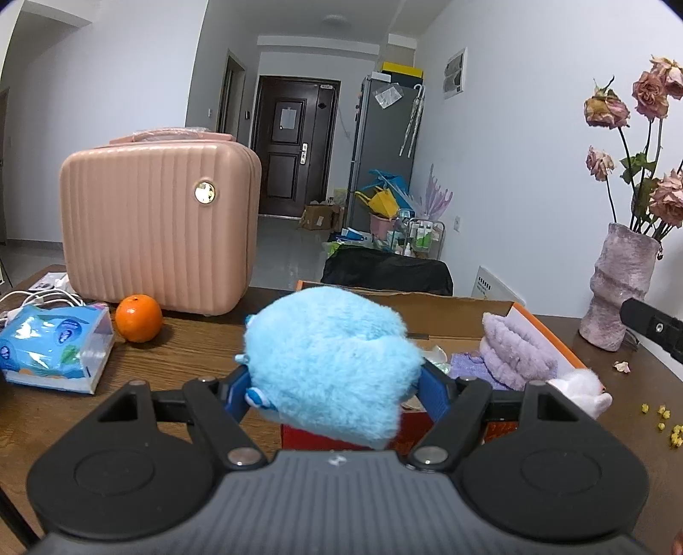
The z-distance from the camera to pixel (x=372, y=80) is 97.8 in.
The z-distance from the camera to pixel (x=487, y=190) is 57.3 in.
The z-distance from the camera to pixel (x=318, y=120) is 165.3 in.
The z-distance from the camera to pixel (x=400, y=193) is 89.7 in.
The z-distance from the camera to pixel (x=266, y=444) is 9.9 in.
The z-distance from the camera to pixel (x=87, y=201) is 13.0 in.
